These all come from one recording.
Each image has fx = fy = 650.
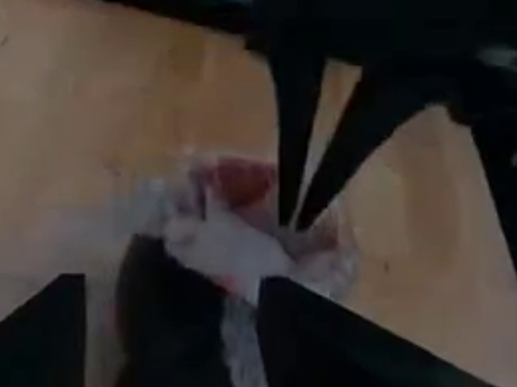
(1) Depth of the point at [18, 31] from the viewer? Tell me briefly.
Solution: 0.544 metres from the camera.
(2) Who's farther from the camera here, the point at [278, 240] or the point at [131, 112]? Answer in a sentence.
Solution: The farther one is the point at [131, 112].
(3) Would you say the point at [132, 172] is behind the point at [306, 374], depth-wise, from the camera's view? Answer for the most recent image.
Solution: yes
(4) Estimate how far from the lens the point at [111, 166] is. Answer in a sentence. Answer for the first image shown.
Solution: The camera is 0.457 metres from the point at [111, 166].
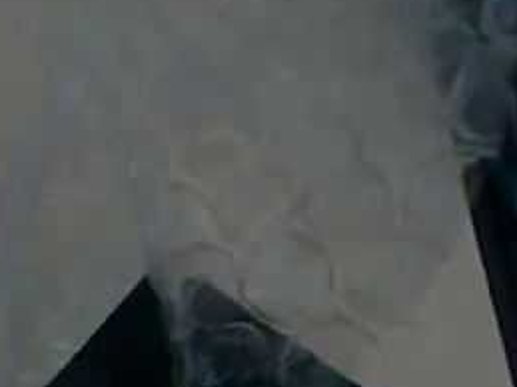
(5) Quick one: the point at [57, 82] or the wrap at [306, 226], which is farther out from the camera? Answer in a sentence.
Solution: The more distant is the wrap at [306, 226].
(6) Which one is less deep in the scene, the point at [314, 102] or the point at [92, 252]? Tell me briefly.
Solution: the point at [92, 252]
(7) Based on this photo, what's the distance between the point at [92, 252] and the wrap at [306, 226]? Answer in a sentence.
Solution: That's roughly 0.072 metres.
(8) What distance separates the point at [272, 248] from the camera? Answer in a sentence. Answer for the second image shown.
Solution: I'd say 0.210 metres.
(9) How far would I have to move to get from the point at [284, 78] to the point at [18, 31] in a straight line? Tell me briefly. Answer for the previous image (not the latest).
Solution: 0.387 metres or so.
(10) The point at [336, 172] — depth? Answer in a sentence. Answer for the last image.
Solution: I'd say 0.226 metres.
